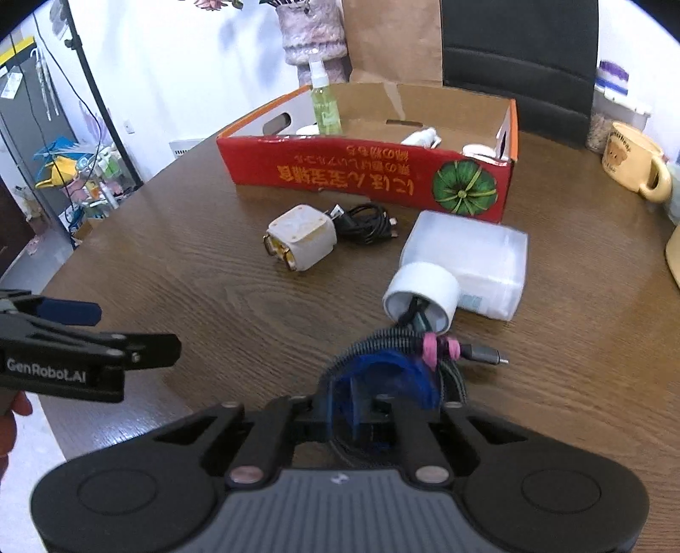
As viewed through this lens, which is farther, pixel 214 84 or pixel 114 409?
pixel 214 84

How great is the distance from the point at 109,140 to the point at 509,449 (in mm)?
2130

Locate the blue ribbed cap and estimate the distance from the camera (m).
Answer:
(391,370), 0.139 m

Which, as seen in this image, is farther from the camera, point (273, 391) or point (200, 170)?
point (200, 170)

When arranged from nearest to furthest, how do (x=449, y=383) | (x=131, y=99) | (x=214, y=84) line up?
(x=449, y=383)
(x=214, y=84)
(x=131, y=99)

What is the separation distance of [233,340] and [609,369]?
283 mm

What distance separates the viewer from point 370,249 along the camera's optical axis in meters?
0.264

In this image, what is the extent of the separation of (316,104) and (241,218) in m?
0.189

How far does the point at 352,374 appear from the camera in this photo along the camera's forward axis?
0.451ft

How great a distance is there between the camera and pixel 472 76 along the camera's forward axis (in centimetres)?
38.1

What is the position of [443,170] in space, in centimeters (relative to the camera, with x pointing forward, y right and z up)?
(24.0, 8.6, 11.5)

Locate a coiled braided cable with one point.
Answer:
(450, 374)

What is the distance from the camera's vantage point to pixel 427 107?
0.390m

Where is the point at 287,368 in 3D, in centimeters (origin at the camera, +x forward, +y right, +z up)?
(20.8, -3.6, -4.1)

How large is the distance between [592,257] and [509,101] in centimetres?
25.2

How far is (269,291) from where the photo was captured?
251 millimetres

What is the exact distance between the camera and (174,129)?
40.75 inches

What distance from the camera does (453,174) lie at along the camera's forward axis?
23.8 centimetres

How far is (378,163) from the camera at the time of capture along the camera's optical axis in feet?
0.865
